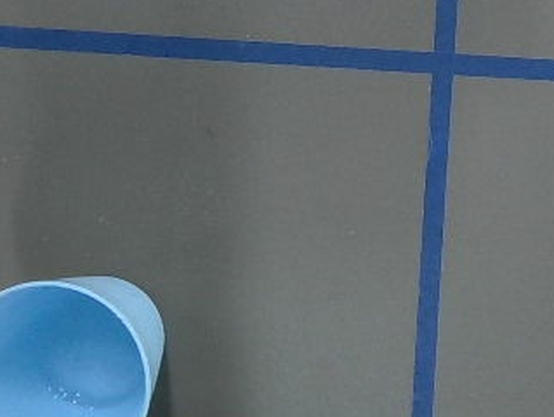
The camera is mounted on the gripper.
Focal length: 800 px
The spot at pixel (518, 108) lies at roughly 14.5 in from the camera.
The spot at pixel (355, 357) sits 15.0 in from the camera.
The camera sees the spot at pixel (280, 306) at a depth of 15.0 in.
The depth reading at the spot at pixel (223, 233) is 14.9 in.
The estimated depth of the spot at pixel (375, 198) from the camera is 14.8 in.
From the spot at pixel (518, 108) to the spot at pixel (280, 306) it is 5.7 in.
